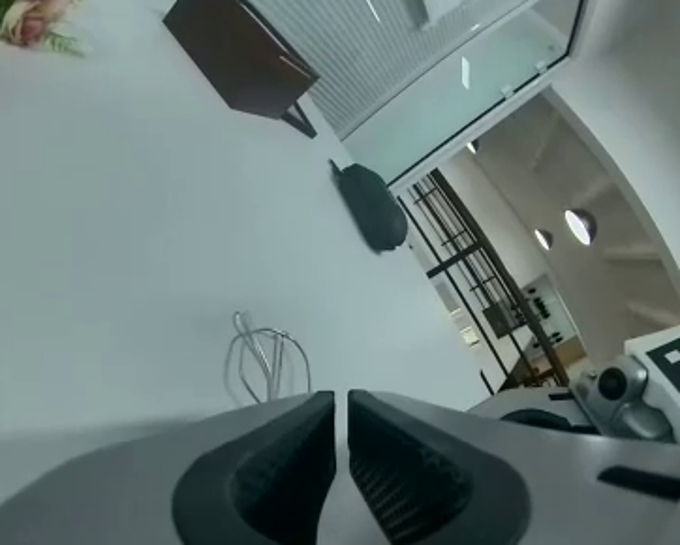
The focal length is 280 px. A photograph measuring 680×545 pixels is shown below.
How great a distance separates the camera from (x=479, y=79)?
142.6 centimetres

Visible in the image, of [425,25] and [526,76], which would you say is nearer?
[425,25]

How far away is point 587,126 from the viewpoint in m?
1.596

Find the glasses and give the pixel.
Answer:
[263, 361]

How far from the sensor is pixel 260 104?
0.337m

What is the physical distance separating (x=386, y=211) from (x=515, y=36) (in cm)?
171.4

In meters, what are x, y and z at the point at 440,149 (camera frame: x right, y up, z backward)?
(0.770, 0.935, -1.985)

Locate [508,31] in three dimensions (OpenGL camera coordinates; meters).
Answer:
(0.905, 1.276, -1.085)

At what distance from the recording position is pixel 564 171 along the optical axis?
3.264 metres

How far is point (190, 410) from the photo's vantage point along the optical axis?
0.112 metres

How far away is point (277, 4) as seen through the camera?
22.45 inches

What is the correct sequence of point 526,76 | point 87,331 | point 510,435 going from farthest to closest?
point 526,76 > point 87,331 > point 510,435

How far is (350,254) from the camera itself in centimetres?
34.8

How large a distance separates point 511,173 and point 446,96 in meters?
3.542

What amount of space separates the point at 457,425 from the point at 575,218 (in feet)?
14.050

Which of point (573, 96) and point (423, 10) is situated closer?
point (423, 10)

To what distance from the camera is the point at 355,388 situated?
0.214 metres

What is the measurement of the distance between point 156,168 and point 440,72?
55.13 inches
